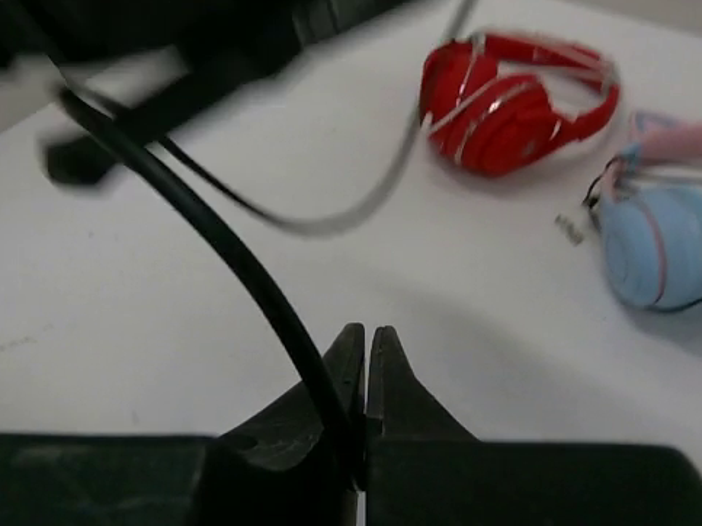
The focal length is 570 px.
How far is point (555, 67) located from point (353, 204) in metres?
0.247

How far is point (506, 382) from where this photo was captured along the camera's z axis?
14.07 inches

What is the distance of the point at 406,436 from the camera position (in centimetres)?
7.9

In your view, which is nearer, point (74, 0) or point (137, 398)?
point (74, 0)

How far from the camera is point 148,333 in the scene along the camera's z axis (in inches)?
16.74

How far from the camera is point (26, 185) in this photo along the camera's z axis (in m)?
0.555

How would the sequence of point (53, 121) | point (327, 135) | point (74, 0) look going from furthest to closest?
1. point (53, 121)
2. point (327, 135)
3. point (74, 0)

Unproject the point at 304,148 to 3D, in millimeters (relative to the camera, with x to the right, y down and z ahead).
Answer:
(-42, -105, 530)

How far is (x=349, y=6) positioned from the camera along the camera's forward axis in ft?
0.450

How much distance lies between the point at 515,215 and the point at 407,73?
222 millimetres

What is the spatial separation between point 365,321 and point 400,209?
0.109 m

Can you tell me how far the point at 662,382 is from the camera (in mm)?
340

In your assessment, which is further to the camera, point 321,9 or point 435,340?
point 435,340

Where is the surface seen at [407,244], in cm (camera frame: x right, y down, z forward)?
(4.4, -1.4, 44.1)

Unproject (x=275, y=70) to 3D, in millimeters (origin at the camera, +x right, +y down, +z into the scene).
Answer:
(-19, -48, 142)

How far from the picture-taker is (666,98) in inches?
19.85

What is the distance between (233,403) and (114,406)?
8.3 cm

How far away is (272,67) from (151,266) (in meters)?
0.357

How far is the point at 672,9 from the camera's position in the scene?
559 millimetres

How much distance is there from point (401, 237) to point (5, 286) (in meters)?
0.322

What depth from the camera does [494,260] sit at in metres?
0.419

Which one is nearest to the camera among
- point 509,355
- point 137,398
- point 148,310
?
point 509,355
